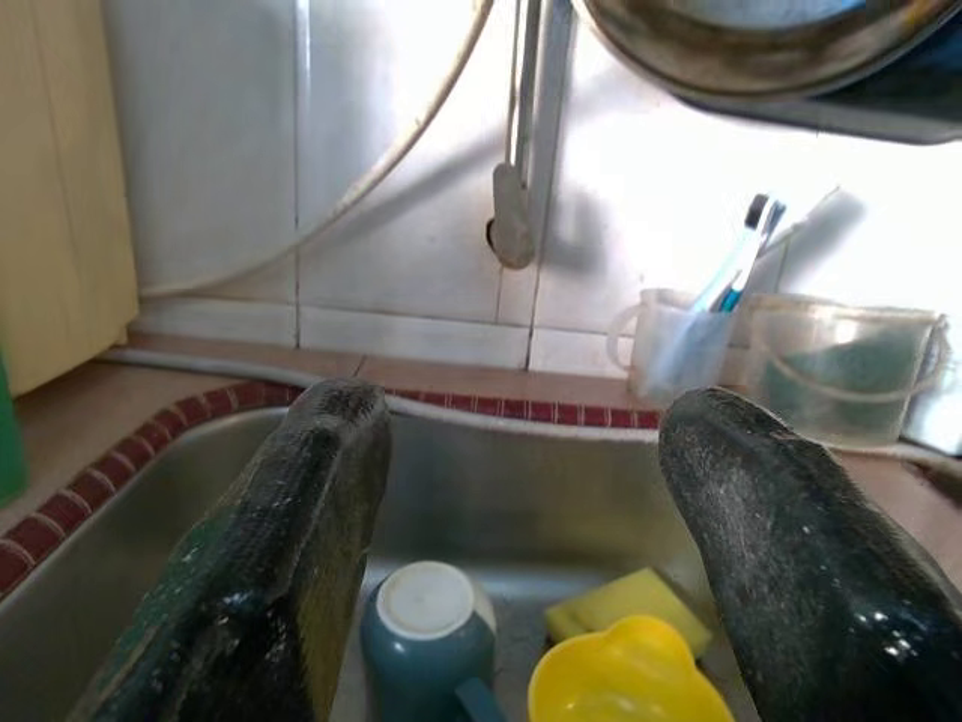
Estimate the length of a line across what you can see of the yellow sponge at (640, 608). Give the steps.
Physical span ≈ 9.5 cm
Edge pixels: (560, 601), (694, 613)
Span in the image = sqrt((694 - 560)^2 + (613 - 601)^2) = 135 px
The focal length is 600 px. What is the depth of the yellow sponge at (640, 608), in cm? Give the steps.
Distance from the camera = focal length * physical span / span in the image = 600 * 9.5 / 135 = 42.2 cm
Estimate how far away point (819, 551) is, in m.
0.062
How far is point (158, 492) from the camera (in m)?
0.351
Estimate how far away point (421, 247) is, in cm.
47.7
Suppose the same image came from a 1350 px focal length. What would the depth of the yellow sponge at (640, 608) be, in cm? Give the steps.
Distance from the camera = focal length * physical span / span in the image = 1350 * 9.5 / 135 = 95.0 cm
